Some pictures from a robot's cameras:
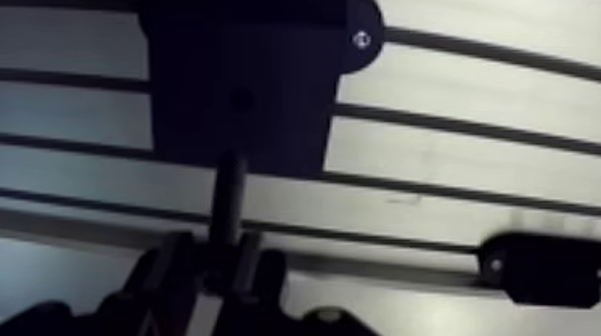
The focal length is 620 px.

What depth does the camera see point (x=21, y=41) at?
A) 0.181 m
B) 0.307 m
B
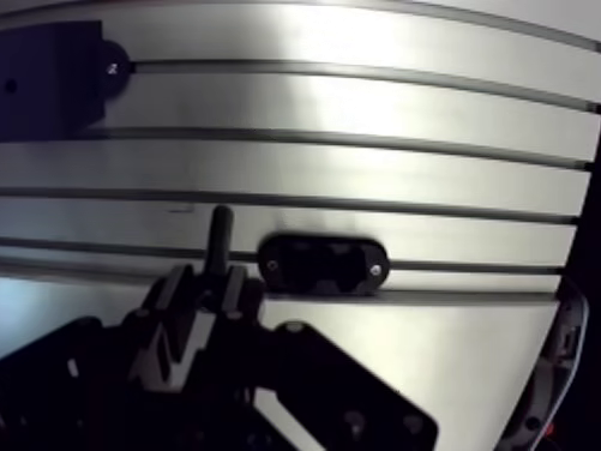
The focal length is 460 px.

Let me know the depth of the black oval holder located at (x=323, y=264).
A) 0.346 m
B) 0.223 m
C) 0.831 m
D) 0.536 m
A
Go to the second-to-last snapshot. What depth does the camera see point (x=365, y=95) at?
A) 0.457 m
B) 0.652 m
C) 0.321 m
C
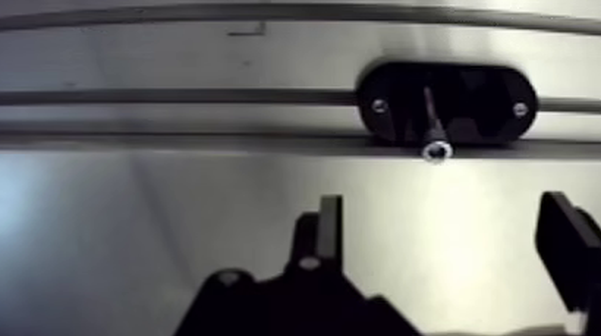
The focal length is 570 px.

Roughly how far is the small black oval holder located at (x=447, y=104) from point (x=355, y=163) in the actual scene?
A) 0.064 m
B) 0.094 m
A
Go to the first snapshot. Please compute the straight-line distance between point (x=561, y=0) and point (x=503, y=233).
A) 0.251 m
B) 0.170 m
B
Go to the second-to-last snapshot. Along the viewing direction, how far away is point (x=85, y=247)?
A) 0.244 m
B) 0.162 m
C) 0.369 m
C
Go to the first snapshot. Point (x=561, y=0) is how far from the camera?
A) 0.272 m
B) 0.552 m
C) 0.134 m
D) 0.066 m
A
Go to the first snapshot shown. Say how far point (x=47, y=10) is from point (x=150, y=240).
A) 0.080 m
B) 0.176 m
B
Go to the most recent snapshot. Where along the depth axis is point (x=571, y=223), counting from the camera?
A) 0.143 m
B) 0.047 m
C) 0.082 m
A
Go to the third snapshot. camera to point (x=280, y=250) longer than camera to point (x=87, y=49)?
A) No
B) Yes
B
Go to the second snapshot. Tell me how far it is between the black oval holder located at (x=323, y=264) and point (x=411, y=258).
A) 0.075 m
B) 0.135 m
A
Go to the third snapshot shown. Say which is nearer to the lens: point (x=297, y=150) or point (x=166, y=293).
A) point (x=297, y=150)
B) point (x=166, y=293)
A
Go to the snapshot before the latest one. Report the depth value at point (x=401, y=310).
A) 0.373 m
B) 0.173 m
A
